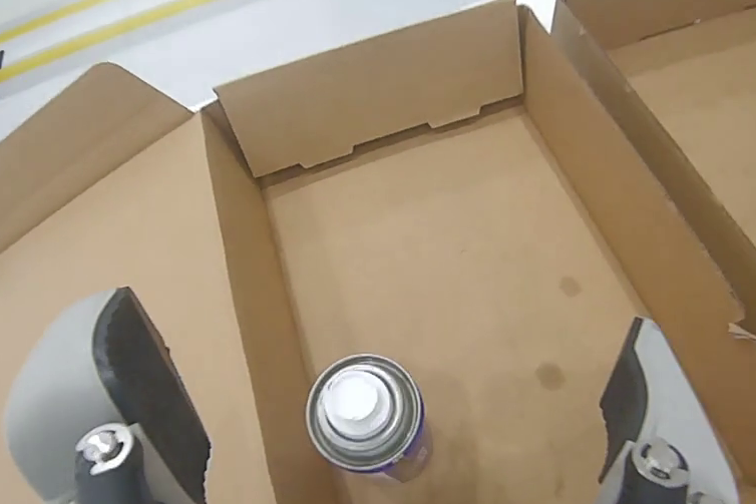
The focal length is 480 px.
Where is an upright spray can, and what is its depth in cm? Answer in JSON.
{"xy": [366, 423], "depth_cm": 16.2}
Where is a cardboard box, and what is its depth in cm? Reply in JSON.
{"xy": [374, 148], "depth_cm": 34.6}
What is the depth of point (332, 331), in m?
0.293
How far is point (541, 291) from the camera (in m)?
0.287
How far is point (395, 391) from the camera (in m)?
0.171
